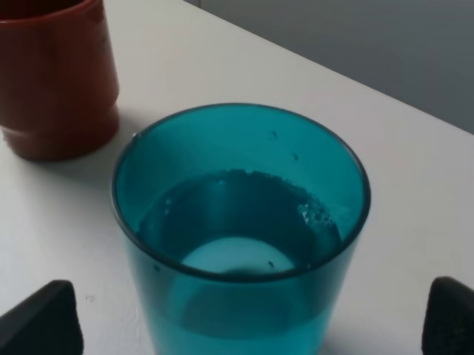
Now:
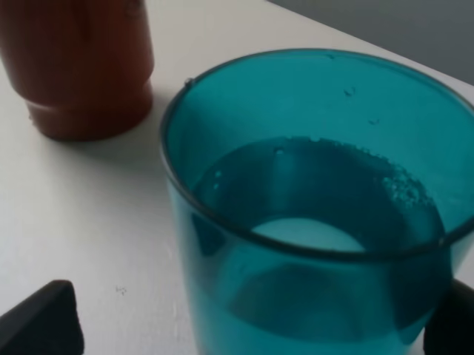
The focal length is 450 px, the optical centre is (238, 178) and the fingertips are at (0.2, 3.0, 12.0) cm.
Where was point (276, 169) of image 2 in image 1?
[217, 197]
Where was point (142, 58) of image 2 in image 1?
[108, 86]
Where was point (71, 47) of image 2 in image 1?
[42, 82]
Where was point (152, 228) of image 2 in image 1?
[118, 242]
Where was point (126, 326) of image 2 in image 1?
[95, 330]
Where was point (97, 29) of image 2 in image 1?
[66, 65]
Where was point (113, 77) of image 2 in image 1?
[81, 105]
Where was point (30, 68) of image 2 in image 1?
[5, 100]
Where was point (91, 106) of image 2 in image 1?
[61, 130]
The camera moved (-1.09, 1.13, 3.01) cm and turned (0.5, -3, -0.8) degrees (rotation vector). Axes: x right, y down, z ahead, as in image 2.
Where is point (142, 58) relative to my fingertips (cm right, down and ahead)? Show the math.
Same point in image 1: (108, 86)
Lens distortion: small
Without the rotation = (108, 86) rotated by (-0.5, 3, 0.8) degrees = (135, 90)
Parallax in y = 90 - 58 = 32 px
Pixels from centre = 90 - 178 = -88 px
Depth = (focal length * move down - pixels from centre * move ahead) / parallax = (450 * 1.13 - (-88) * 3.01) / 32 = (508.5 - (-264.88)) / 32 = 773.38 / 32 = 24.2 cm
Right of the camera = (x - centre x) * depth / focal length = (142 - 238) * 24.2 / 450 = -5.2 cm
Down from the camera = (y - centre y) * depth / focal length = (58 - 178) * 24.2 / 450 = -6.5 cm
Offset = (right, down, depth) - fingertips = (-5.2, -6.5, 24.2) - (0.2, 3.0, 12.0) = (-5.4, -9.5, 12.2) cm
Between the fingers? no
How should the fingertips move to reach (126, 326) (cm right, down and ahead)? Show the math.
Same point in image 1: (95, 330)
Lens distortion: small
Without the rotation = (95, 330) rotated by (-0.5, 3, 0.8) degrees = (118, 330)
Parallax in x = 118 - 126 = -8 px, too small to triangulate
Estimated depth ~ 17.2 cm
Right of the camera = (x - centre x) * depth / focal length = (126 - 238) * 17.2 / 450 = -4.3 cm
Down from the camera = (y - centre y) * depth / focal length = (326 - 178) * 17.2 / 450 = 5.7 cm
Offset = (right, down, depth) - fingertips = (-4.3, 5.7, 17.2) - (0.2, 3.0, 12.0) = (-4.5, 2.7, 5.2) cm
Between the fingers? no
